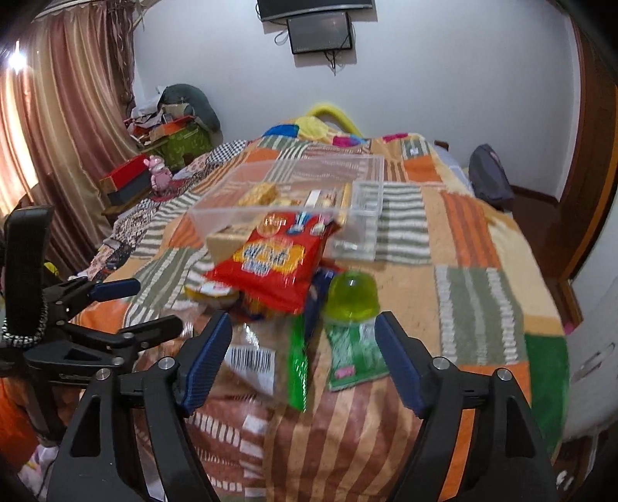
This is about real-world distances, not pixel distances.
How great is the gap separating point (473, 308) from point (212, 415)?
10.14 inches

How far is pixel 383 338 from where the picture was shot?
0.334ft

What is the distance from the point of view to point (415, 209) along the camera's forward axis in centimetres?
32.5

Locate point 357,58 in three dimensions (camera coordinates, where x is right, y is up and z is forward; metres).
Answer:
(0.356, 1.268, 1.103)

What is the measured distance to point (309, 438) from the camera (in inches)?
5.25

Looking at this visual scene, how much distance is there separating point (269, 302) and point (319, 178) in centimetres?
27.3

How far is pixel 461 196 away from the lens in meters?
0.331

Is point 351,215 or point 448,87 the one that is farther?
point 448,87

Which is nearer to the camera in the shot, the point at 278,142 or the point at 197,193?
the point at 197,193

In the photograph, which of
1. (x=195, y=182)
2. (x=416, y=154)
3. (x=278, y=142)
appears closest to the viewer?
(x=416, y=154)

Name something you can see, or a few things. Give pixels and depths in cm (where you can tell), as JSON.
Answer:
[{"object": "red box", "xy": [128, 178], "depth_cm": 94.4}, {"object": "green packet", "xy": [355, 355], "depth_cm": 16.7}, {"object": "red snack bag", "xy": [270, 263], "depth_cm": 19.0}, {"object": "clear plastic bin", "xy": [363, 185]}, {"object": "green-capped jar", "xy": [351, 293], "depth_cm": 19.9}]

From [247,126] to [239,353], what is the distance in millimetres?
1884

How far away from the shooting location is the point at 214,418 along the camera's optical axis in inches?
6.03

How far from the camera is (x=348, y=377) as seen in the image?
6.35 inches

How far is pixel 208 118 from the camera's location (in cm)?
154.5

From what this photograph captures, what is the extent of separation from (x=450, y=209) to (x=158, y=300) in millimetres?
454

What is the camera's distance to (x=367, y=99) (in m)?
1.300

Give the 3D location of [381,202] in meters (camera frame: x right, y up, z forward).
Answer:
(0.081, 0.056, 0.231)
